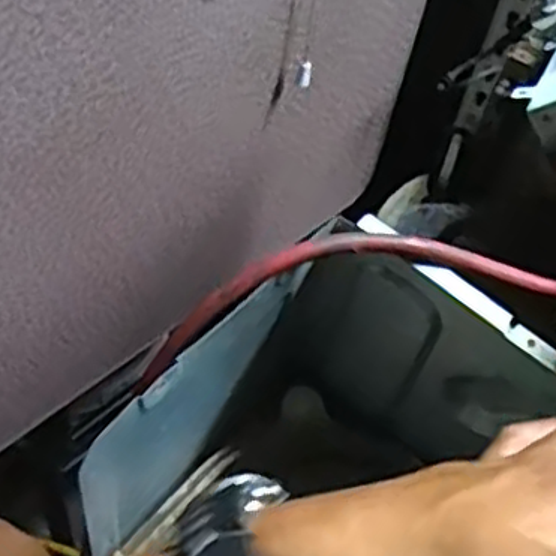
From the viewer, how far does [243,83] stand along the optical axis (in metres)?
0.716

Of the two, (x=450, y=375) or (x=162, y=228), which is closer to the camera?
(x=450, y=375)

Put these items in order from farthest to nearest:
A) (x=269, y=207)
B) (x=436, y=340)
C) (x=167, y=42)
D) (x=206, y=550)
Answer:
(x=269, y=207) > (x=167, y=42) > (x=436, y=340) > (x=206, y=550)

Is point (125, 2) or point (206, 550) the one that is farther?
point (125, 2)

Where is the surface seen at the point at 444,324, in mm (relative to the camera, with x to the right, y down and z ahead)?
(93, 26, 502)

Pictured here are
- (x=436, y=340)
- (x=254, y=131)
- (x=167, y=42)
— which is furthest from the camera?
(x=254, y=131)

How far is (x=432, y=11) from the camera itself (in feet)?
2.840

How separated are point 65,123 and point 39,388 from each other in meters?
0.326

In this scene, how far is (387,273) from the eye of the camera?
1.688 feet

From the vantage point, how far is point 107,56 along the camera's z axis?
0.572 m

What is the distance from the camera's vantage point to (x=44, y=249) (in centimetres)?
67.8

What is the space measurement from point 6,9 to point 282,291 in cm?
21.9

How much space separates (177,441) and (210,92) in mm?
295

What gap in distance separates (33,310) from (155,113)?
0.200 meters

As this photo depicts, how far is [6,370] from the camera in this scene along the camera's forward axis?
764mm

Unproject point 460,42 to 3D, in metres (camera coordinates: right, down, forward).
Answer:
(0.186, -0.240, 0.895)

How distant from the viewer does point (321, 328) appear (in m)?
0.590

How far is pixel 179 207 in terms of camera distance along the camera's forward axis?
2.561 feet

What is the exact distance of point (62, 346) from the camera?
80.4cm

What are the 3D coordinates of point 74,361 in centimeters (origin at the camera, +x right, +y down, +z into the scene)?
(-19.5, 8.0, 84.2)

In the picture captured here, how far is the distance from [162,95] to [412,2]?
308mm

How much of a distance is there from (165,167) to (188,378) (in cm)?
29.5

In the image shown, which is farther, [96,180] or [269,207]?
[269,207]
